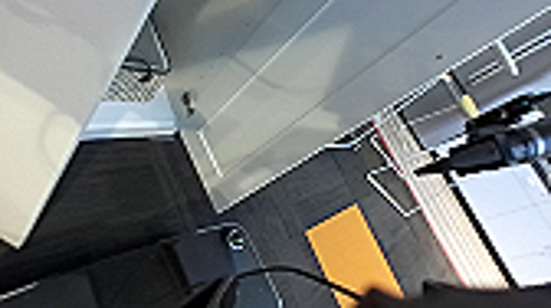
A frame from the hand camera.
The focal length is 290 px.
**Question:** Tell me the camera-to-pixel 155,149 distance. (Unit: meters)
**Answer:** about 1.15 m

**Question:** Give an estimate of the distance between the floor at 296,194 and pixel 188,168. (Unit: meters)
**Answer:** about 0.63 m

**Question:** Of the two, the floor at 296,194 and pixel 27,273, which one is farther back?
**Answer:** the floor at 296,194

